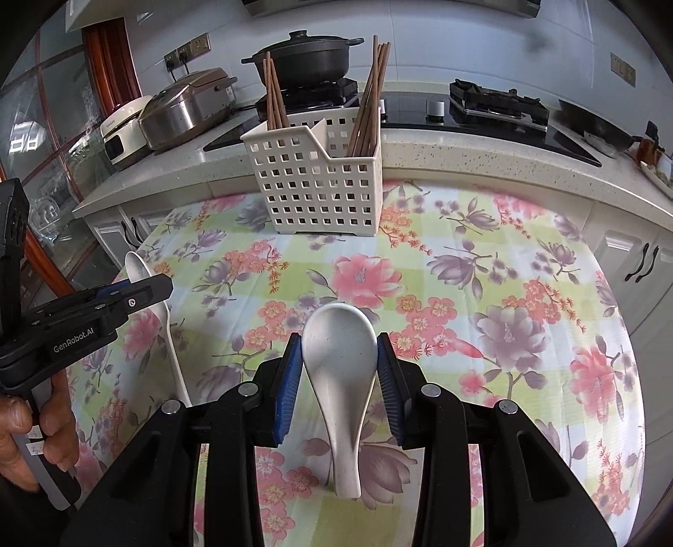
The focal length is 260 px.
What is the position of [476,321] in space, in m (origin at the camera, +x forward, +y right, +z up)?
(0.221, 0.133, -0.042)

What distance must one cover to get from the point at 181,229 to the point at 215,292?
8.77 inches

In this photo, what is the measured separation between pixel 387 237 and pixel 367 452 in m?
0.24

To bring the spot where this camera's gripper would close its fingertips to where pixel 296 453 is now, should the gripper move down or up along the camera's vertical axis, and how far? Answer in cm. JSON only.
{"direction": "down", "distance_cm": 9.8}

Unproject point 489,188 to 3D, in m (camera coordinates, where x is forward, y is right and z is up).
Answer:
(0.327, 0.229, 0.136)

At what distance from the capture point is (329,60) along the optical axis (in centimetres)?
41.5

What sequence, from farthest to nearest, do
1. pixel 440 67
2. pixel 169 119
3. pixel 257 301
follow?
pixel 440 67
pixel 169 119
pixel 257 301

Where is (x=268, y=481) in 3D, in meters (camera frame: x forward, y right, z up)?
(0.148, -0.054, -0.156)

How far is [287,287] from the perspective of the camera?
28.4 cm

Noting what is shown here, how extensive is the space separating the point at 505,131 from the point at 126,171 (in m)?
1.11

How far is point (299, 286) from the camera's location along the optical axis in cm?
28.2

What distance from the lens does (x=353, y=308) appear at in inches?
4.81

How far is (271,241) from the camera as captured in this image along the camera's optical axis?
0.34 meters

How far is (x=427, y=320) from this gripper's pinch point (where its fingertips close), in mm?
131

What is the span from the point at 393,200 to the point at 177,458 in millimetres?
383

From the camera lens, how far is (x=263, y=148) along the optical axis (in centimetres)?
25.4

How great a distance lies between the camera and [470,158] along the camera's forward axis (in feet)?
0.95

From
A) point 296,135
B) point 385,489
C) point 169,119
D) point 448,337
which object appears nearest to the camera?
point 385,489

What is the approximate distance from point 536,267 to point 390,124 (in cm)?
30.0

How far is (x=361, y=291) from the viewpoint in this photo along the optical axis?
0.871ft

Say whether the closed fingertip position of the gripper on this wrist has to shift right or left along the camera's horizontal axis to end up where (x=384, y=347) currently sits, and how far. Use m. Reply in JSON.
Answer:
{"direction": "right", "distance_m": 0.019}

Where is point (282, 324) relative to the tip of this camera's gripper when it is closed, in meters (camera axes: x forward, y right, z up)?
(0.122, -0.056, -0.009)

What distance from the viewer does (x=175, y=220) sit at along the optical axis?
453 millimetres

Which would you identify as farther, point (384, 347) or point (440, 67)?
point (440, 67)

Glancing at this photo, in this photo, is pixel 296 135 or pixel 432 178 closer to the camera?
pixel 296 135

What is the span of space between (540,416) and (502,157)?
312 mm

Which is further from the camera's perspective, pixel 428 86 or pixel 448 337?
pixel 428 86
